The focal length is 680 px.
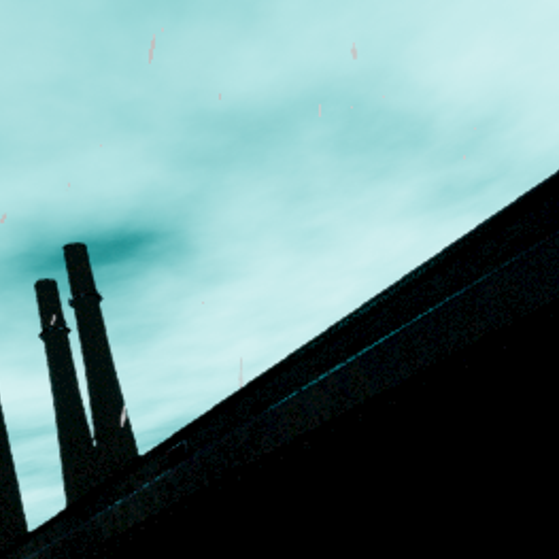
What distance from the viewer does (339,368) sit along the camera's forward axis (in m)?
1.79

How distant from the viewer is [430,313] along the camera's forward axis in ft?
5.07

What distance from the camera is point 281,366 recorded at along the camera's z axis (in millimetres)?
2004

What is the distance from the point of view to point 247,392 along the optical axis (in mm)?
2169

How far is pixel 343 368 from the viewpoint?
1777 millimetres
